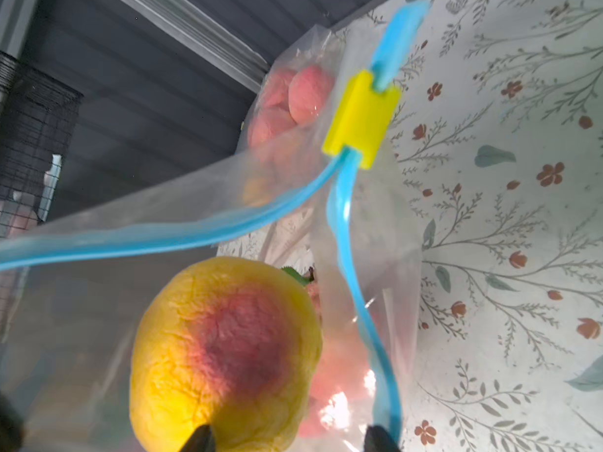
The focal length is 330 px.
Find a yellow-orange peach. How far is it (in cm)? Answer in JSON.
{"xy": [229, 359], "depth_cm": 9.8}
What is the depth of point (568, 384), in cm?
19.9
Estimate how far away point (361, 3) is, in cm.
47.0
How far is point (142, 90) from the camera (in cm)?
57.8
